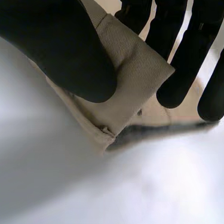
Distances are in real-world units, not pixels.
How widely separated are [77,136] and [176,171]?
138 mm

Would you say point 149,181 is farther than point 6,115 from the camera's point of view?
Yes

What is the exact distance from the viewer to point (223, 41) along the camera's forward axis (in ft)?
2.114

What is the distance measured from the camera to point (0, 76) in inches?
8.63

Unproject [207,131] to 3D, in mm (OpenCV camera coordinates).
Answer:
(164, 34, 389)

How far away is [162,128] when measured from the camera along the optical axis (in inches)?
12.43

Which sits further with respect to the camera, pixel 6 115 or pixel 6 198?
pixel 6 115

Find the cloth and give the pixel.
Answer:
(130,74)

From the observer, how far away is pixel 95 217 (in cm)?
20.1

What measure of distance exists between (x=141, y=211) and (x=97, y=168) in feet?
0.204

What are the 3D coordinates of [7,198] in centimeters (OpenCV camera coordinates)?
(-7.3, 6.1, 17.5)

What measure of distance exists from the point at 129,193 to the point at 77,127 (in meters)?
0.083

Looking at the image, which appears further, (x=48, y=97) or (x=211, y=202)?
(x=211, y=202)

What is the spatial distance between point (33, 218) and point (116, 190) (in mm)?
79

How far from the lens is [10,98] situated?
0.214m

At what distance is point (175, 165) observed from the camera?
0.294m

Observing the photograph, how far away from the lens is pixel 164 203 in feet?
0.828

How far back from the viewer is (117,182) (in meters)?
0.232
